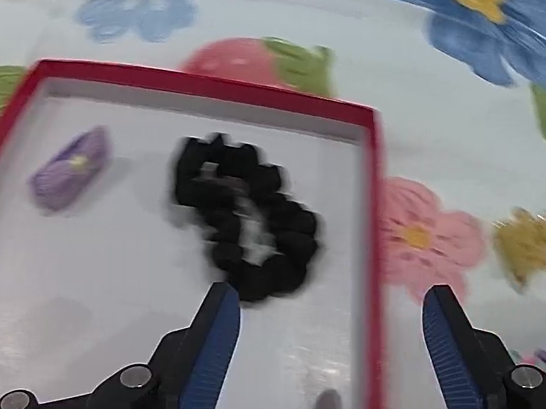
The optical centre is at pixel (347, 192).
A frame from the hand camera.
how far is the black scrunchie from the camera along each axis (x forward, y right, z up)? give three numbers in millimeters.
[208, -46, 5]

